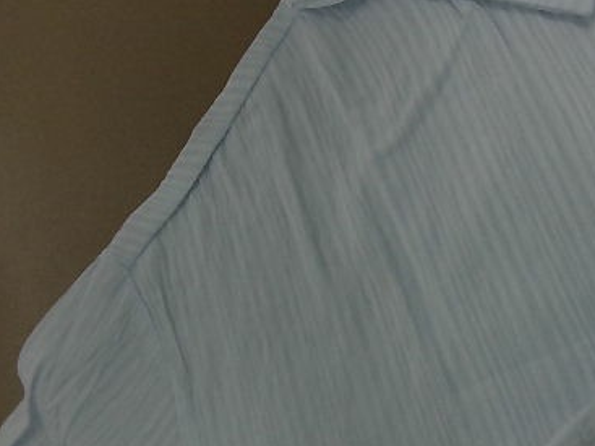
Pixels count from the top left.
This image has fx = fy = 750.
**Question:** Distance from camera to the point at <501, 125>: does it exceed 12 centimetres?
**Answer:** Yes

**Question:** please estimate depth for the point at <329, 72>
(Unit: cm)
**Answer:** It's roughly 31.4 centimetres from the lens.

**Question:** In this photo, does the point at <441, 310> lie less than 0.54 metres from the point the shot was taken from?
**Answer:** Yes

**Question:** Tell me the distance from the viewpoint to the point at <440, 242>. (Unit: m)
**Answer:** 0.283 metres.

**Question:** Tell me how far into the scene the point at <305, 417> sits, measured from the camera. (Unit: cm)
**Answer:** Roughly 29.9 centimetres.

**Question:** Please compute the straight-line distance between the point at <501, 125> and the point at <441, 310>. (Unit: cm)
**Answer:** ~7.4 centimetres

